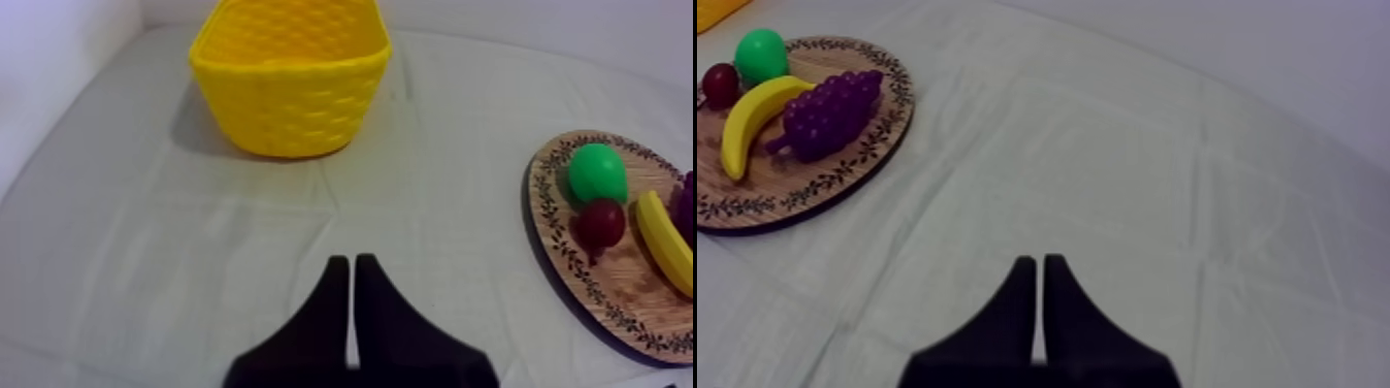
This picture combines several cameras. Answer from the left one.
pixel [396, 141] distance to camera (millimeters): 449
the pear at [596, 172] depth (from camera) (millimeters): 353
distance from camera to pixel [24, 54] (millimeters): 361
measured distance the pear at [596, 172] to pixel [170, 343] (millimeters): 427
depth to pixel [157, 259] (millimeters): 326
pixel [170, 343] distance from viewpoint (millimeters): 272
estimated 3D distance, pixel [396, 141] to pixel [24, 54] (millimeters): 491
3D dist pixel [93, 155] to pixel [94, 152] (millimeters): 6
